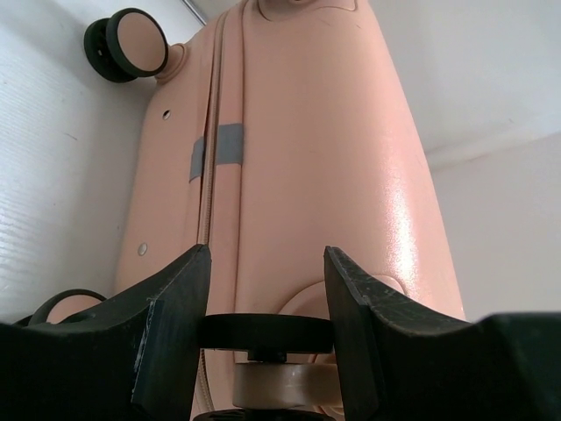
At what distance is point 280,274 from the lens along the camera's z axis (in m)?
0.184

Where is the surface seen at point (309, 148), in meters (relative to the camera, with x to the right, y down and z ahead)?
(0.016, -0.040, 0.208)

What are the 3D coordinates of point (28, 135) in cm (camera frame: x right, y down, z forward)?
(-18.3, -5.8, 24.4)

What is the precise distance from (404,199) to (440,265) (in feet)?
0.155

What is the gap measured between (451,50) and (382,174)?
20.20 inches

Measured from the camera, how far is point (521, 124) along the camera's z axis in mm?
762

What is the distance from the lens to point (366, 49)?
0.237 meters

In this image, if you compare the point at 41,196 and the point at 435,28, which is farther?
the point at 435,28

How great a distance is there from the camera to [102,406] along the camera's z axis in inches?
2.53

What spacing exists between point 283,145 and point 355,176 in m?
0.051

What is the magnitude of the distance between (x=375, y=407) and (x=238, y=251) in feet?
0.447

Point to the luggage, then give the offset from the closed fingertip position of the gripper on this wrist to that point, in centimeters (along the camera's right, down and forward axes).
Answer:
(324, 158), offset (3.0, -5.0, 5.3)

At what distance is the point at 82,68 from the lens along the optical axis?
29.8cm

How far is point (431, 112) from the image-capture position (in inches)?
28.56

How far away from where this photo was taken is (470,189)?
842mm

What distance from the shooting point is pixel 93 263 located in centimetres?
26.5

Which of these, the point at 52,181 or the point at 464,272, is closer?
the point at 52,181

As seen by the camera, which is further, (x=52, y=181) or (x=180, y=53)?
(x=180, y=53)
